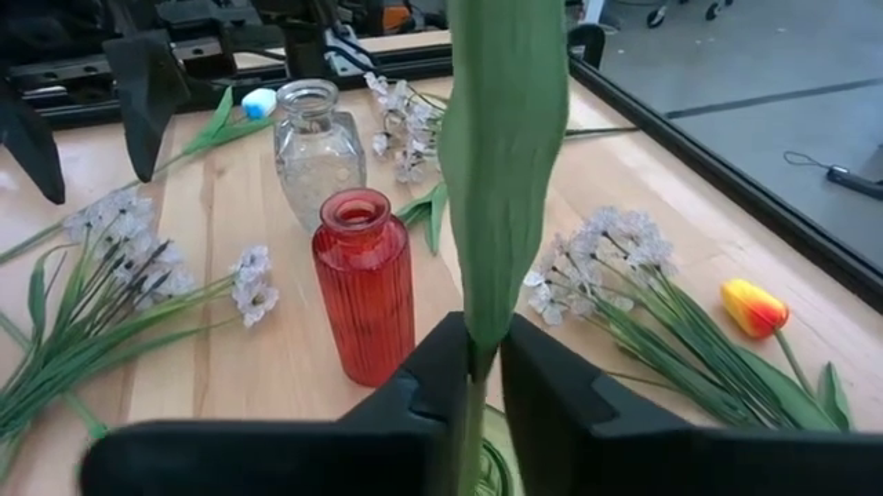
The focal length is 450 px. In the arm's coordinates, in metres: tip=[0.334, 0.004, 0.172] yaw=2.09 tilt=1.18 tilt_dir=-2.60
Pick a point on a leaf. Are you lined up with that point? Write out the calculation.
Leaf: at (832, 397)
Where the gripper would land if it went straight down: (487, 325)
Gap right in the picture ≈ 0.224 m
Gap up in the picture ≈ 0.074 m (as if seen from straight overhead; perspective puts the point's pixel below the landing spot)
Picture right, in the arm's axes = (cos(yaw), sin(yaw)) = (cos(2.09), sin(2.09)) = (-0.496, 0.868)
Picture up, in the arm's axes = (-sin(yaw), cos(yaw)) = (-0.868, -0.496)
Move = gap right · picture right + gap up · picture up = 0.224 · (-0.496, 0.868) + 0.074 · (-0.868, -0.496) = (-0.175, 0.158) m
New position = tip + move = (0.334, 0.004) + (-0.175, 0.158) = (0.159, 0.162) m
Length of the move = √((-0.175)² + 0.158²) = 0.236 m
Lined up (within 0.02 m)? 0.236 ≥ 0.02, so no
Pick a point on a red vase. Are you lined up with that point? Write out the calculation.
Red vase: at (360, 239)
Where the gripper would land if it went straight down: (487, 325)
Gap right in the picture ≈ -0.055 m
Gap up in the picture ≈ 0.098 m
Picture right, in the arm's axes = (cos(yaw), sin(yaw)) = (cos(2.09), sin(2.09)) = (-0.496, 0.868)
Picture up, in the arm's axes = (-sin(yaw), cos(yaw)) = (-0.868, -0.496)
Move = gap right · picture right + gap up · picture up = -0.055 · (-0.496, 0.868) + 0.098 · (-0.868, -0.496) = (-0.058, -0.096) m
New position = tip + move = (0.334, 0.004) + (-0.058, -0.096) = (0.276, -0.092) m
Length of the move = √((-0.058)² + (-0.096)²) = 0.112 m
Lined up (within 0.02 m)? 0.112 ≥ 0.02, so no
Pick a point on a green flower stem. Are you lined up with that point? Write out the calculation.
Green flower stem: at (780, 336)
Where the gripper would land if it went straight down: (487, 325)
Gap right in the picture ≈ 0.212 m
Gap up in the picture ≈ 0.116 m (as if seen from straight overhead; perspective puts the point's pixel below the landing spot)
Picture right, in the arm's axes = (cos(yaw), sin(yaw)) = (cos(2.09), sin(2.09)) = (-0.496, 0.868)
Picture up, in the arm's axes = (-sin(yaw), cos(yaw)) = (-0.868, -0.496)
Move = gap right · picture right + gap up · picture up = 0.212 · (-0.496, 0.868) + 0.116 · (-0.868, -0.496) = (-0.206, 0.126) m
New position = tip + move = (0.334, 0.004) + (-0.206, 0.126) = (0.128, 0.130) m
Length of the move = √((-0.206)² + 0.126²) = 0.241 m
Lined up (within 0.02 m)? 0.241 ≥ 0.02, so no
